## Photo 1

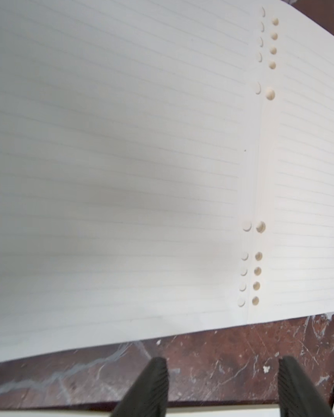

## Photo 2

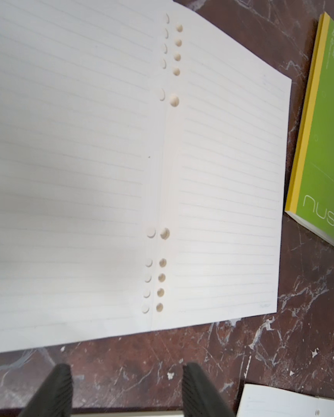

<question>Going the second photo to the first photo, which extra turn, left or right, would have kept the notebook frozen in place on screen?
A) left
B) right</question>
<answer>B) right</answer>
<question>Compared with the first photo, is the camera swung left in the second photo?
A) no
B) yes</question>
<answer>A) no</answer>
